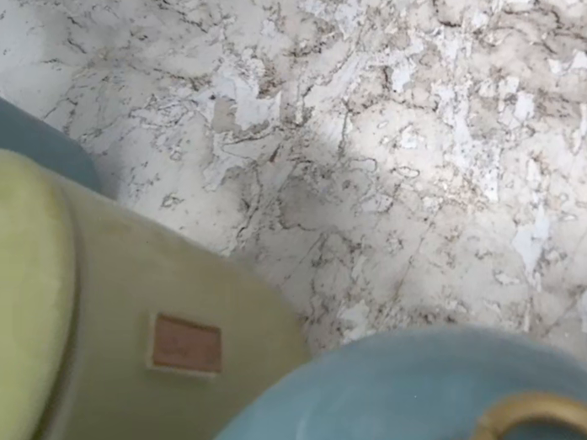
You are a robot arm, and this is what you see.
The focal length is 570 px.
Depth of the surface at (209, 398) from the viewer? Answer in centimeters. Maybe 12.8 cm.
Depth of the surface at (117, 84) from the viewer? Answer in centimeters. Maybe 25.6 cm.
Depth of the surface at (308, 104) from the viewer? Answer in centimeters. Maybe 20.2 cm.
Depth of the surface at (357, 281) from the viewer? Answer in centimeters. Maybe 17.0 cm.
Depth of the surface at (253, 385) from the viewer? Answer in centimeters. Maybe 14.1 cm.
